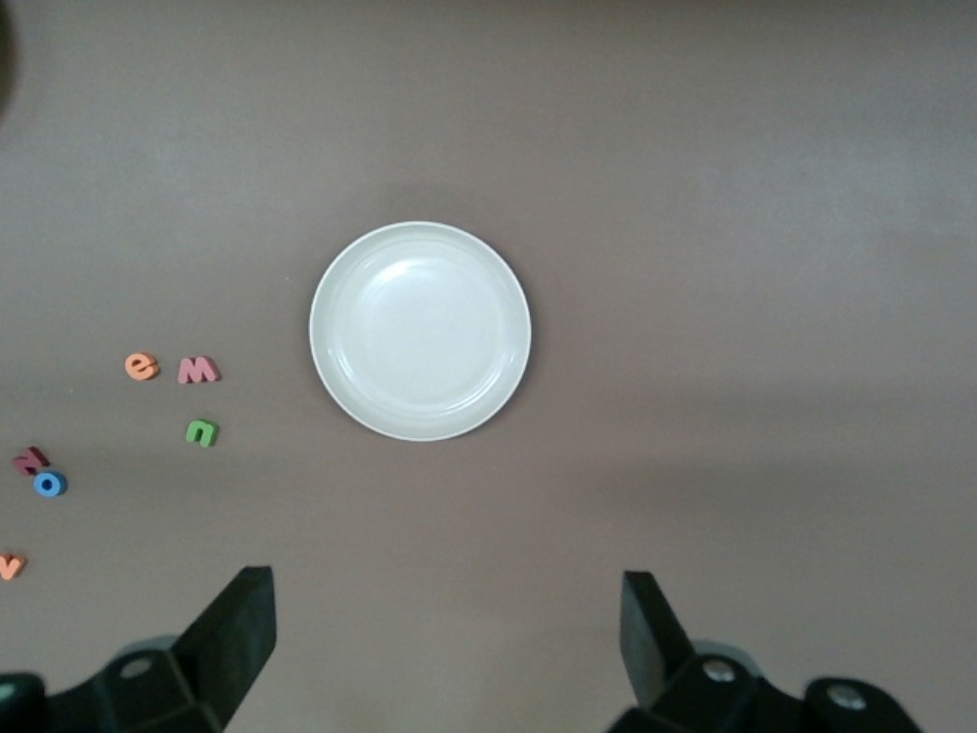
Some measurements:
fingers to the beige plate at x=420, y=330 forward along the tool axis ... 39.5 centimeters
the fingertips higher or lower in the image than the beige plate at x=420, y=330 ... lower
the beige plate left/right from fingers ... left by 5.2 centimeters
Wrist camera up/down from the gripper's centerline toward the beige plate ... up
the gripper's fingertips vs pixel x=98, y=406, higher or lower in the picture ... lower
